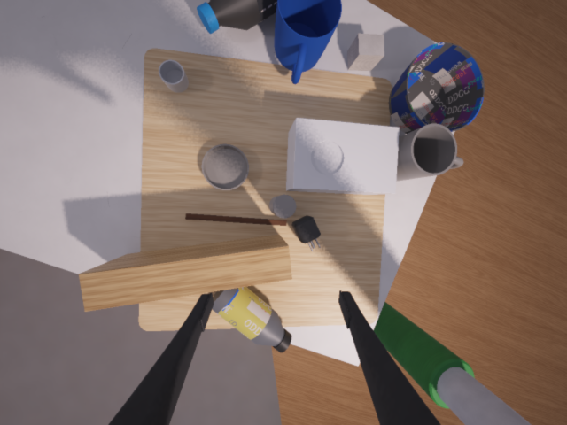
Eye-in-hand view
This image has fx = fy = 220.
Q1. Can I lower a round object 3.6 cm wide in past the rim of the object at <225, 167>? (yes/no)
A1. yes

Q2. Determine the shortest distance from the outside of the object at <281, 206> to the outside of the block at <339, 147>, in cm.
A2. 1.1

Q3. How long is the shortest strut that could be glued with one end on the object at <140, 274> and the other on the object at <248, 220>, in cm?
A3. 1.5

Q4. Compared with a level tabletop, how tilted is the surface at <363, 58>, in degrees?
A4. 88

